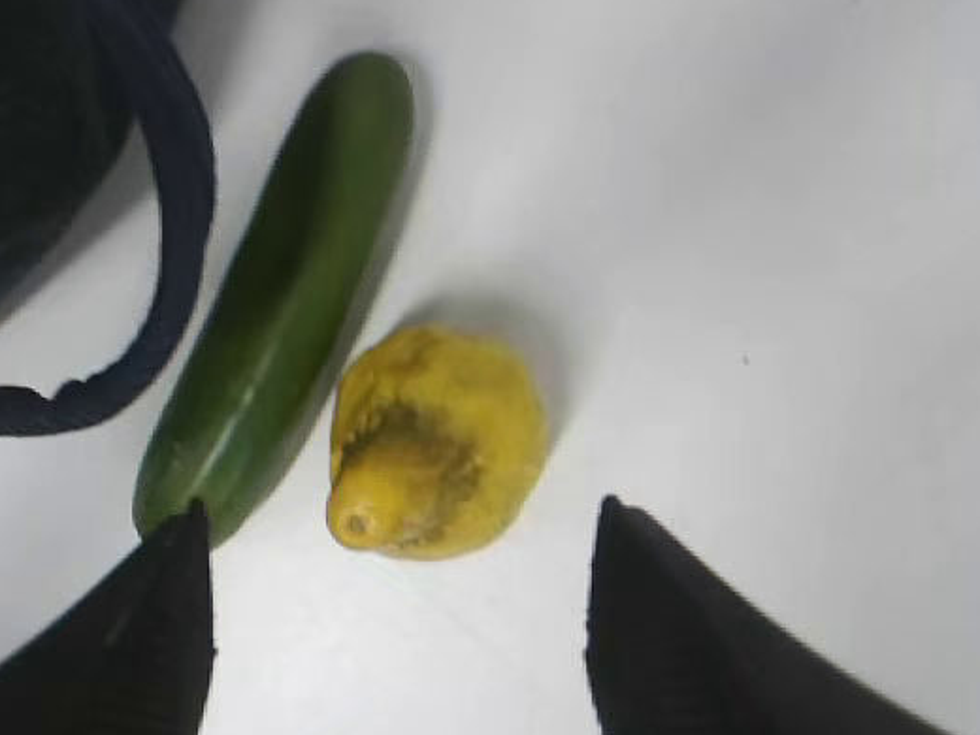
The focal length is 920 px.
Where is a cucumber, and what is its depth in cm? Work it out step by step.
Pixel: (262, 364)
Edges: (225, 277), (344, 330)
Apparent span = √((344 − 225)² + (330 − 277)²) = 130 px
Real span ≈ 4.1 cm
Depth = focal length × real span ÷ apparent span = 920 × 4.1 ÷ 130 = 29.0 cm
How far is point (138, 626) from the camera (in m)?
0.09
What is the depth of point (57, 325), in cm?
33.5
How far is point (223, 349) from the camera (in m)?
0.29
